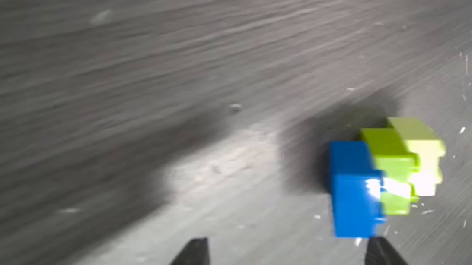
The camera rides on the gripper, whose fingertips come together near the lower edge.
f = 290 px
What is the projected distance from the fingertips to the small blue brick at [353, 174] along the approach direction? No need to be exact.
4 centimeters
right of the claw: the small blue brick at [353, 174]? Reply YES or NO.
YES
